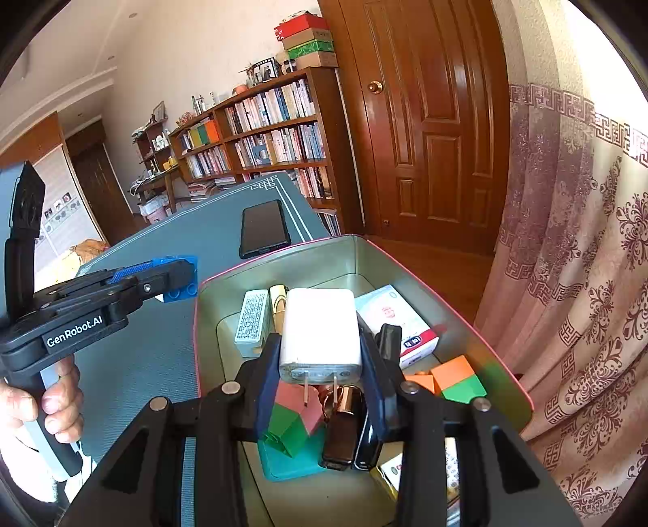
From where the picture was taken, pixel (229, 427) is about 5.9 centimetres away.
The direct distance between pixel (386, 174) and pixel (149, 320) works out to 131.4 centimetres.
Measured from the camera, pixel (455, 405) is 6.8 centimetres away.
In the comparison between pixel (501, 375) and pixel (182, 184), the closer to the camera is pixel (501, 375).
